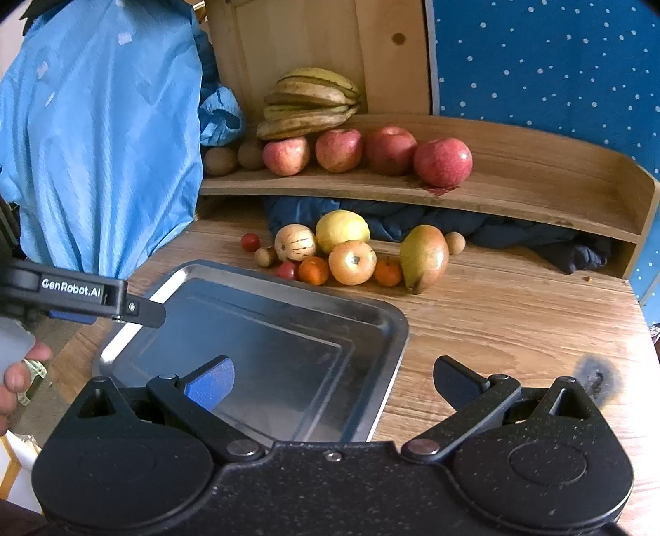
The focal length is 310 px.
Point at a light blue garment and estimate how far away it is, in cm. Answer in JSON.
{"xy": [107, 136], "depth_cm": 29.6}
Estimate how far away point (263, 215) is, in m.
0.477
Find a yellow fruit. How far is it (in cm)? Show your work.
Pixel: (341, 229)
Endpoints: (314, 238), (365, 221)
Apparent size = sqrt((365 - 314)^2 + (238 - 221)^2) = 54 px
Actual size: about 6.1 cm
Depth = focal length * actual size / apparent size = 310 * 6.1 / 54 = 35.0 cm
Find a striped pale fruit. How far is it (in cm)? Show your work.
Pixel: (294, 243)
Endpoints: (294, 224), (295, 261)
Apparent size = sqrt((295 - 294)^2 + (261 - 224)^2) = 37 px
Actual size: about 4.3 cm
Depth = focal length * actual size / apparent size = 310 * 4.3 / 37 = 36.0 cm
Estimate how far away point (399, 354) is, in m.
0.245
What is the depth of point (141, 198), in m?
0.396
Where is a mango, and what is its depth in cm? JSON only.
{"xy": [423, 256], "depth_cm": 29.1}
